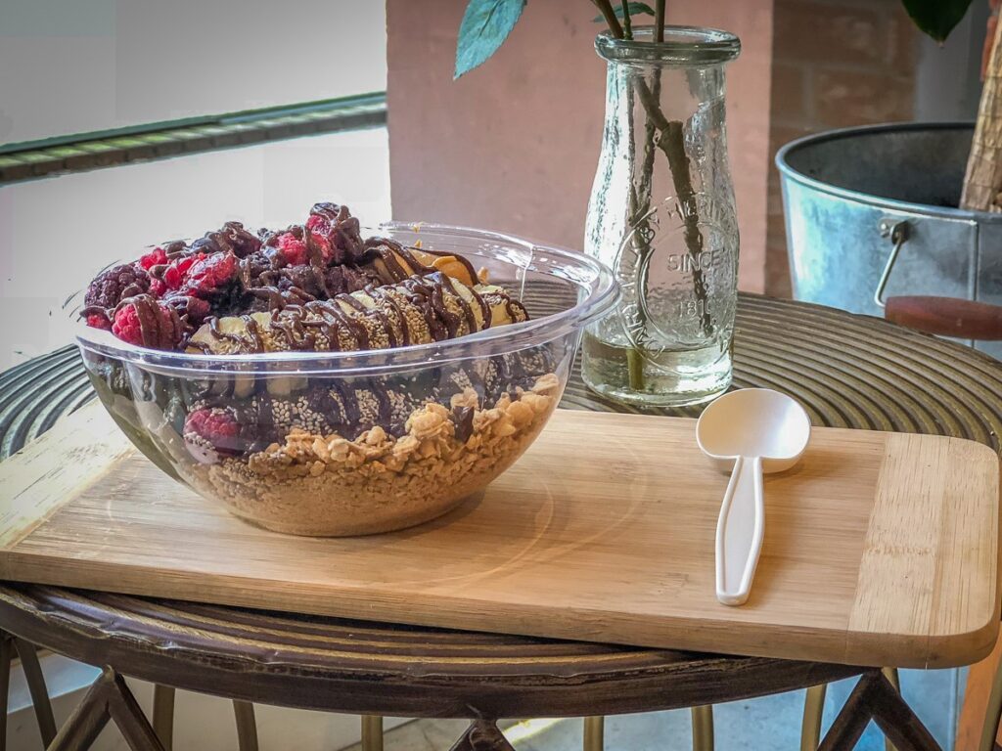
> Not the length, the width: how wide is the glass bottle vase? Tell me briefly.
Close to 0.059 metres.
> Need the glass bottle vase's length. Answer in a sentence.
It comes to about 0.151 metres.
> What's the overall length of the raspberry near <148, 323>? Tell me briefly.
Estimated 0.023 metres.
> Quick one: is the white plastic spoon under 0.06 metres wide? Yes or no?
Yes
